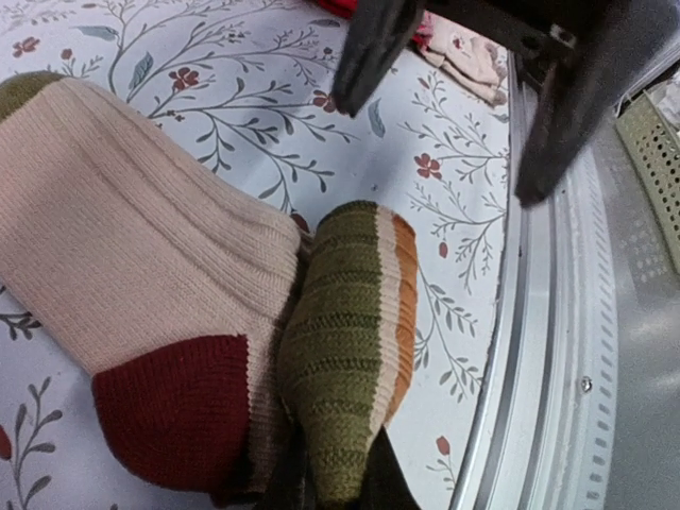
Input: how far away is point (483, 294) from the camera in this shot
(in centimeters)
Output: Around 16.5 cm.
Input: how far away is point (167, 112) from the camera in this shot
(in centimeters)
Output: Around 13.7 cm.
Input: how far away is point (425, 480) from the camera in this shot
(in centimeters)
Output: Around 11.6 cm.
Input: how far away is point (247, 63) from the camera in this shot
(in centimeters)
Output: Around 16.7 cm.
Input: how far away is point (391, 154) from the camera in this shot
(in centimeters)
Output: Around 17.9 cm.
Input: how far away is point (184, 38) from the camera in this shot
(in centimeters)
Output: Around 15.8 cm.
